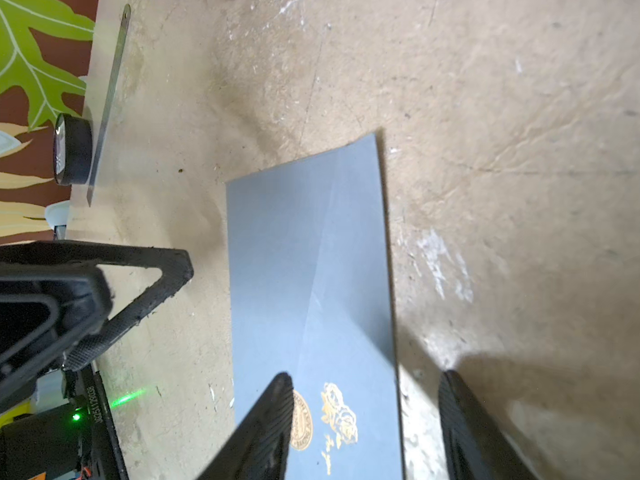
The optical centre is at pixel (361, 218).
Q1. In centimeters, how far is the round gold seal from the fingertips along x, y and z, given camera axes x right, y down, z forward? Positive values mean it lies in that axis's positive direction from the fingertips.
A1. [-2.9, 3.6, 4.4]

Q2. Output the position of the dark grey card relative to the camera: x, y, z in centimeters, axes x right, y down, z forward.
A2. [-2.7, -0.2, 13.8]

